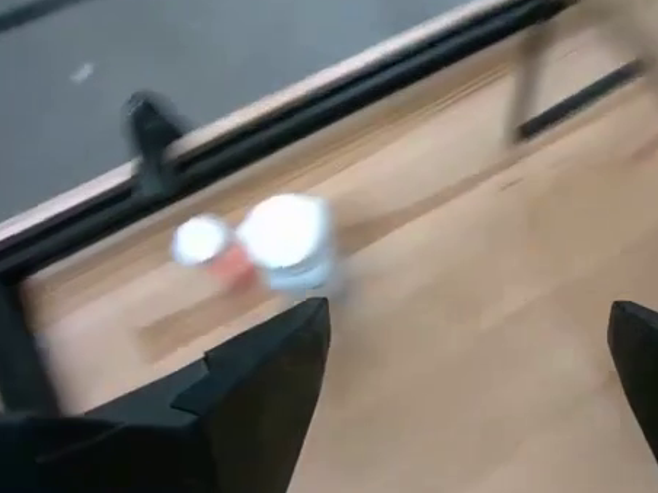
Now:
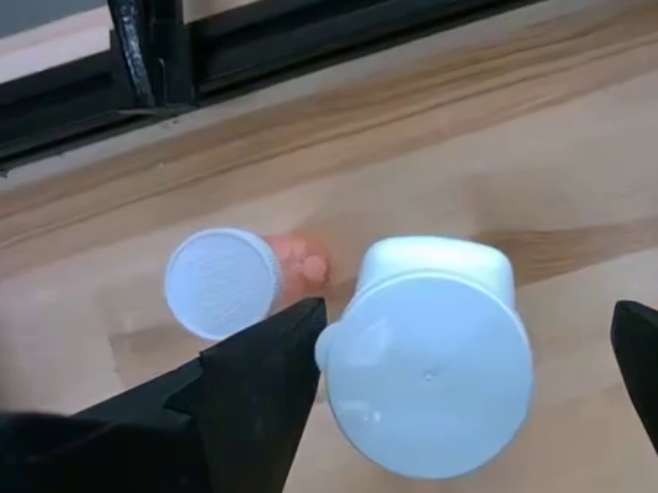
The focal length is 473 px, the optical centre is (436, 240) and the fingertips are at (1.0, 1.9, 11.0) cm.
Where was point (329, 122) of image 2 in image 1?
[250, 192]
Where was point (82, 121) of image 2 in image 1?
[115, 214]
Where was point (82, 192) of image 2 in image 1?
[114, 257]
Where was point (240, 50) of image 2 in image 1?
[203, 162]
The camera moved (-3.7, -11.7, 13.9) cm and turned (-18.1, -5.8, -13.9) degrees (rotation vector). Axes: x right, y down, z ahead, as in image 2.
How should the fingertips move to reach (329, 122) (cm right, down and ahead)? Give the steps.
Same point in image 1: (250, 192)
Lens distortion: small
Corrected for the turn = (250, 192) rotated by (18.1, 5.8, 13.9) degrees = (324, -6)
Parallax in y = -6 − 122 = -128 px
Pixels from centre = -6 − 240 = -246 px
Depth = (focal length × move down − pixels from centre × move ahead) ÷ parallax = (473 × (-11.7) − (-246) × 13.9) ÷ (-128) = (-5534.1 − (-3419.4)) ÷ (-128) = -2114.7 ÷ (-128) = 16.5 cm
Right of the camera = (x − centre x) × depth ÷ focal length = (329 − 436) × 16.5 ÷ 473 = -3.7 cm
Down from the camera = (y − centre y) × depth ÷ focal length = (122 − 240) × 16.5 ÷ 473 = -4.1 cm
From the fingertips = (right, down, depth) − fingertips = (-3.7, -4.1, 16.5) − (1.0, 1.9, 11.0) = (-4.7, -6.0, 5.5) cm
Would closing now pinch that exact spot? no
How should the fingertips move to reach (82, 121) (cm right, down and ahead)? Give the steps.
Same point in image 1: (115, 214)
Lens distortion: small
Corrected for the turn = (115, 214) rotated by (18.1, 5.8, 13.9) degrees = (188, -12)
Parallax in y = -12 − 121 = -133 px
Pixels from centre = -12 − 240 = -252 px
Depth = (focal length × move down − pixels from centre × move ahead) ÷ parallax = (473 × (-11.7) − (-252) × 13.9) ÷ (-133) = (-5534.1 − (-3502.8)) ÷ (-133) = -2031.3 ÷ (-133) = 15.3 cm
Right of the camera ≈ -11.6 cm
Down from the camera ≈ -3.9 cm
From the fingertips = (right, down, depth) − fingertips = (-11.6, -3.9, 15.3) − (1.0, 1.9, 11.0) = (-12.6, -5.8, 4.3) cm
Would closing now pinch that exact spot? no
